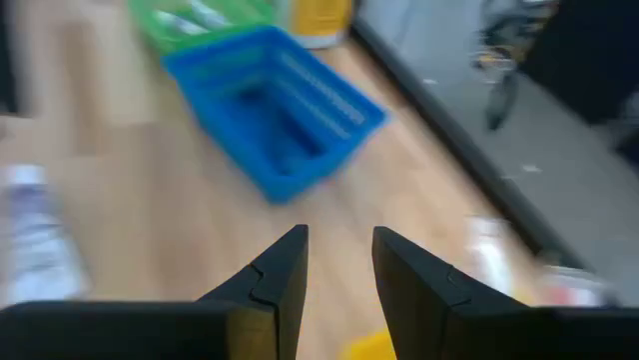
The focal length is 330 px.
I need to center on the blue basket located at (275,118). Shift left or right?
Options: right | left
left
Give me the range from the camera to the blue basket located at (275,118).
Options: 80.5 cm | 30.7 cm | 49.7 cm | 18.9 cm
30.7 cm
